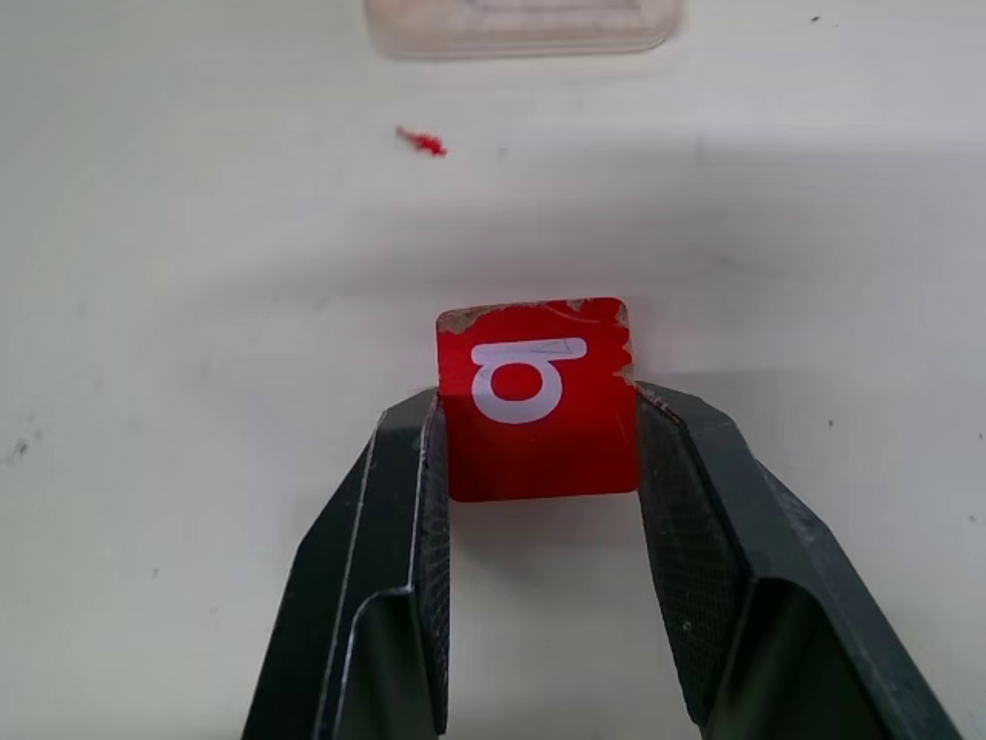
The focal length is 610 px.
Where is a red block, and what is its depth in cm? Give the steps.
Position in the image: (535, 376)
Edge pixels: (443, 406), (634, 393)
Size in pixels = sqrt((634 - 443)**2 + (406 - 393)**2) = 191 px
Real size ~ 3.0 cm
Distance = focal length * real size / size in pixels = 610 * 3.0 / 191 = 9.6 cm
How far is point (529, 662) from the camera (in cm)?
8.3
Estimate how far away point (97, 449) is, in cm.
10.0
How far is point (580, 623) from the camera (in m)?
0.087
